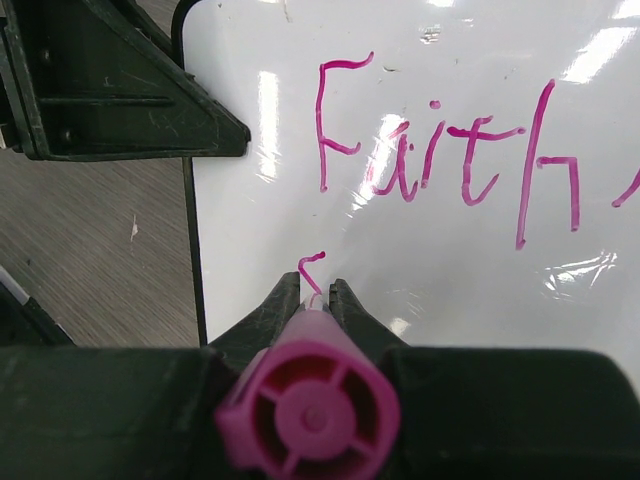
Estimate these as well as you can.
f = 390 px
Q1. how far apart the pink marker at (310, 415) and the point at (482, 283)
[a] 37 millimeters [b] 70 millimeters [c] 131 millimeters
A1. c

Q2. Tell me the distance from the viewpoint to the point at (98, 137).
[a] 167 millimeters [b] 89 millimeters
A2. a

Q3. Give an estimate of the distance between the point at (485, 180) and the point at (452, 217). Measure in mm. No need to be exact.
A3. 19 millimeters

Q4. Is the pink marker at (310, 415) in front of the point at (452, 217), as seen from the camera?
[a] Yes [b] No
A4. a

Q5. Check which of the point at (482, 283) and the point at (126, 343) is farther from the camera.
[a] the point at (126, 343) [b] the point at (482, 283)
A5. a

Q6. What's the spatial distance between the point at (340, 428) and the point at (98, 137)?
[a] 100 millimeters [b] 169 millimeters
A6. b

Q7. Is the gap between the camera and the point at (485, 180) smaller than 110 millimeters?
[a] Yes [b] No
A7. b

